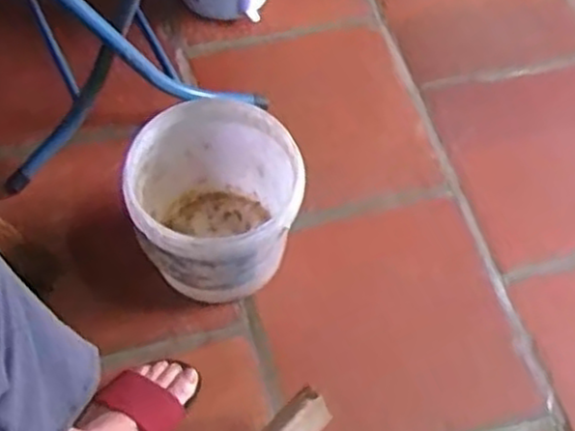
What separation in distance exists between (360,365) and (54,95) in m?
0.572

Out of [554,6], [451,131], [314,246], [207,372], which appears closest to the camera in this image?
[207,372]

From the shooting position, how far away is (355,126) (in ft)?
3.757

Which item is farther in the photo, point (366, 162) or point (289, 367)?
point (366, 162)

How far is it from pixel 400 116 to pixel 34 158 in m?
0.540

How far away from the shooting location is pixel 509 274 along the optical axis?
1.039 m

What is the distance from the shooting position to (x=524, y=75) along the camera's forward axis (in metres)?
1.190

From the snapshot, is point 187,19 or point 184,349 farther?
point 187,19

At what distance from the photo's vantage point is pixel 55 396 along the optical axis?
66.6 centimetres

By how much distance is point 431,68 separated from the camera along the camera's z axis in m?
1.332

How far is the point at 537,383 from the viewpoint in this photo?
94.7cm

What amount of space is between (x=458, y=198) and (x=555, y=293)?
18.9cm

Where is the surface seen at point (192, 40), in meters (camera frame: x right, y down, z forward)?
(-0.155, -0.288, 1.210)

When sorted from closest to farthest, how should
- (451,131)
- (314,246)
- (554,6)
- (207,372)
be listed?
(207,372)
(314,246)
(451,131)
(554,6)

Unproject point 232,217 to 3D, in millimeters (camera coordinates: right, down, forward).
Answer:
(-78, 3, 1048)

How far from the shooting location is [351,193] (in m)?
1.117

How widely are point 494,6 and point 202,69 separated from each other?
20.82 inches

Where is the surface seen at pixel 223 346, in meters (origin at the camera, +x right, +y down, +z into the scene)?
(-0.082, 0.169, 0.953)

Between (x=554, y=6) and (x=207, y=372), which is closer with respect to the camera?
(x=207, y=372)

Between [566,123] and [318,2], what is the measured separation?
46.0 cm

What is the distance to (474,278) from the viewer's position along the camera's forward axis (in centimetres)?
100.0

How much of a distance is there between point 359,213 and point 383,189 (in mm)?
77

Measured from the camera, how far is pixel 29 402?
0.617m
